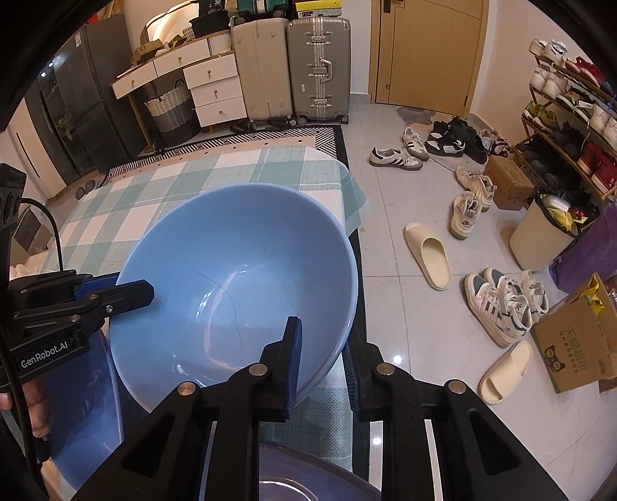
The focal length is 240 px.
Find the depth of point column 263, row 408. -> 6.1 cm.
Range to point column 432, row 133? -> 115.4 cm.
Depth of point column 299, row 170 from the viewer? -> 30.6 cm.
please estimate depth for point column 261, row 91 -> 109.5 cm.
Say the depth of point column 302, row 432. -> 14.6 cm.
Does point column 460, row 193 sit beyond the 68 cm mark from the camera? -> Yes.
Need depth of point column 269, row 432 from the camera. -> 14.5 cm.
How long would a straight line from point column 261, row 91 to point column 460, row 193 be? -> 124.6 cm.
